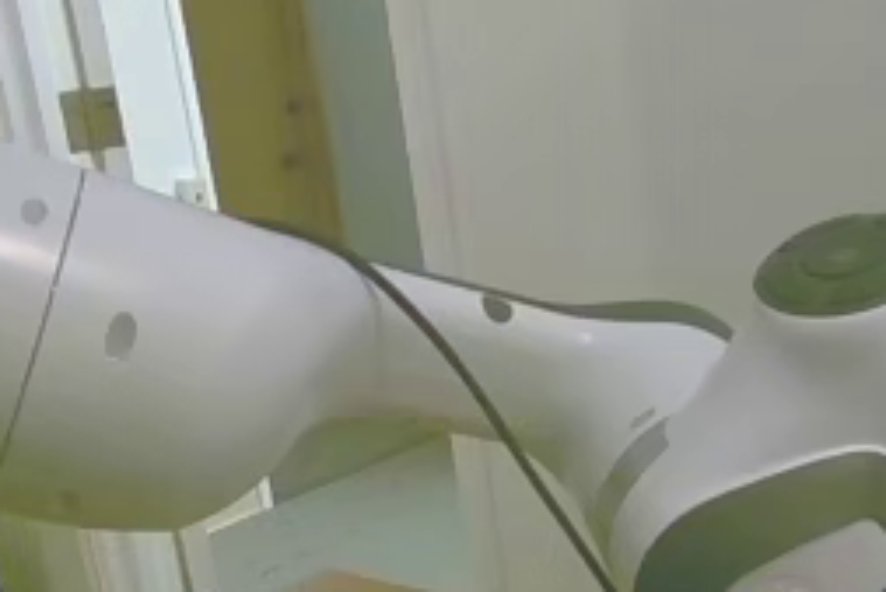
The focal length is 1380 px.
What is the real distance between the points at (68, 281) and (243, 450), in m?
0.072
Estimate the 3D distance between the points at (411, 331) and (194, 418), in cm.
14.5
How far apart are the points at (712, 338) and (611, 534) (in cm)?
11.6
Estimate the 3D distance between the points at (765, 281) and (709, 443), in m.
0.060
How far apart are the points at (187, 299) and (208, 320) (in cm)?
0.8
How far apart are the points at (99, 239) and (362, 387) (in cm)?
15.7
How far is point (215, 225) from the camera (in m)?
0.422
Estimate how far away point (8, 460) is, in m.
0.392
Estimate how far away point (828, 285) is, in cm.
46.8
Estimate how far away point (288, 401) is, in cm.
42.7
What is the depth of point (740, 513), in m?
0.472
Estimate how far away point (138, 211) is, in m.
0.401
